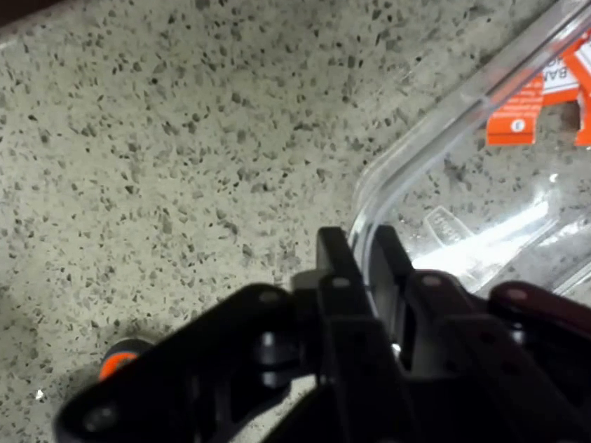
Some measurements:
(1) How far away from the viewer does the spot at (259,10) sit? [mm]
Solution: 203 millimeters
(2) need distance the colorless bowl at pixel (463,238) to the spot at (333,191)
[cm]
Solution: 6.1 centimeters
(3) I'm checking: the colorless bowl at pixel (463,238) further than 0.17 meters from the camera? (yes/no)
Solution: yes
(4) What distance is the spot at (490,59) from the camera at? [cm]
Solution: 21.2 centimeters
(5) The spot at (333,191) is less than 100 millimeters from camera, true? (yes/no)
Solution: no
